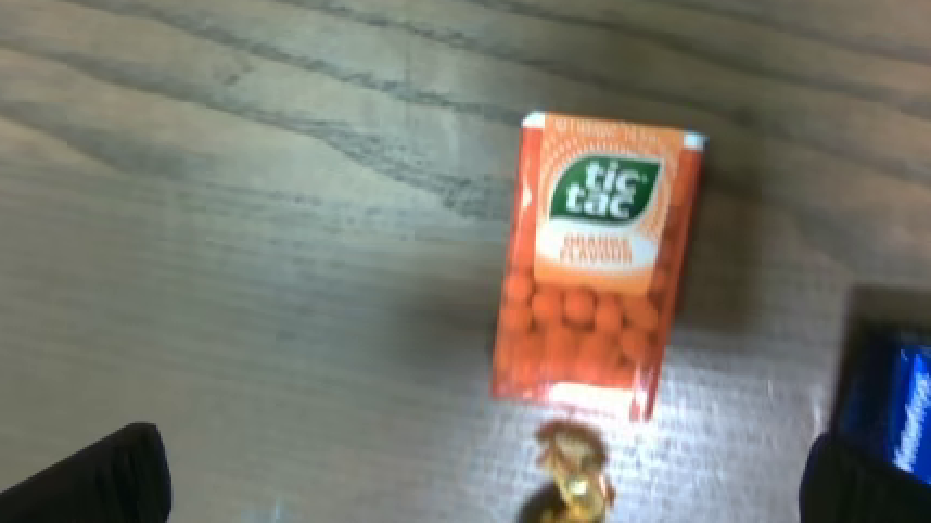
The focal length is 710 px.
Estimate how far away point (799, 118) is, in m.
0.157
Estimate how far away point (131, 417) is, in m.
0.181
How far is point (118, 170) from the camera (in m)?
0.175
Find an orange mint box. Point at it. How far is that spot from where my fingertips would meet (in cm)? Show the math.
Where the fingertips would meet: at (470, 477), depth ≈ 9.6 cm
Orange mint box: at (606, 172), depth ≈ 14.6 cm
Ahead = object depth − fingertip depth = 14.6 − 9.6 = 5.0 cm
Right of the fingertips ≈ 2.8 cm
Down from the fingertips ≈ -4.5 cm
Straight-line distance = √(ahead² + right² + down²) = √(5.0² + 2.8² + (-4.5)²) = 7.3 cm
